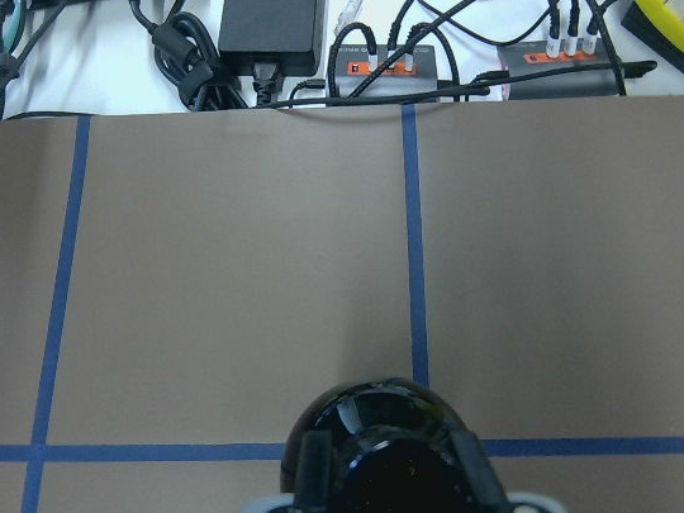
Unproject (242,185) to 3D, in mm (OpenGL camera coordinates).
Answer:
(-70, 50, -416)

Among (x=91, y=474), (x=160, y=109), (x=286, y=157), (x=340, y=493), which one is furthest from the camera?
(x=160, y=109)

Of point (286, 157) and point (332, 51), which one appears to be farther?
point (332, 51)

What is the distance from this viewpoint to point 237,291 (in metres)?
0.392

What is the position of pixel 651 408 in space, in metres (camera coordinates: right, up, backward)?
(0.188, -0.092, -0.355)

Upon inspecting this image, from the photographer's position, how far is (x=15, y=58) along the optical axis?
0.502 m

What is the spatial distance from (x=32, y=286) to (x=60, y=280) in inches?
0.76

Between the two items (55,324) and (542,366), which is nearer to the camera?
(542,366)

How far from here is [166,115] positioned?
17.19 inches

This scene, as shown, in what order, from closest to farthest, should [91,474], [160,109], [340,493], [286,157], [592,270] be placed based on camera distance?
[340,493]
[91,474]
[592,270]
[286,157]
[160,109]

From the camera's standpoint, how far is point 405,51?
1.504 feet

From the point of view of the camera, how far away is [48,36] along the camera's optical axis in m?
0.549

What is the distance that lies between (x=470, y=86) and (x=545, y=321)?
0.190 meters

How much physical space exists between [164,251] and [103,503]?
16.2cm

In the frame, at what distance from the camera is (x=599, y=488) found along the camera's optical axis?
0.343m

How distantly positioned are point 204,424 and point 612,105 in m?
0.355

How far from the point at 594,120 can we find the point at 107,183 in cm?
35.1

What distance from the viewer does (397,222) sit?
401 mm

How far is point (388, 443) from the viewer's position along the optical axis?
130mm

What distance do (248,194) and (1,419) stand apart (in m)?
0.215

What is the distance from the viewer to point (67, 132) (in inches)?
17.16

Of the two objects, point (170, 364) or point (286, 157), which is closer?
point (170, 364)

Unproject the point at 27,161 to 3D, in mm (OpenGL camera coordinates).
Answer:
(-230, 70, -431)
